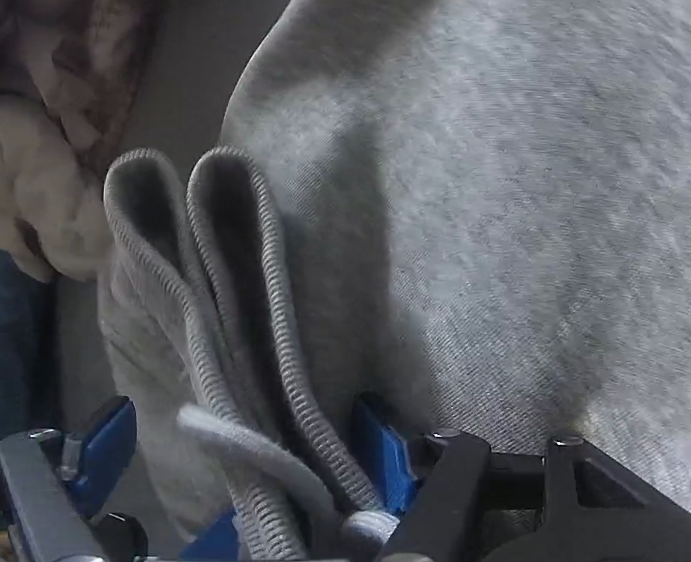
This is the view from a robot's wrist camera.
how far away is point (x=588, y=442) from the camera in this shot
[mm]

93 mm

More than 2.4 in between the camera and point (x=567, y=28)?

yes

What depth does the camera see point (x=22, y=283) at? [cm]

58.2 cm

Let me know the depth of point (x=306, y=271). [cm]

14.7 cm

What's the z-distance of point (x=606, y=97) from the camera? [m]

0.083 m

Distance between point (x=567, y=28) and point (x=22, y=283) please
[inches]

25.6 in

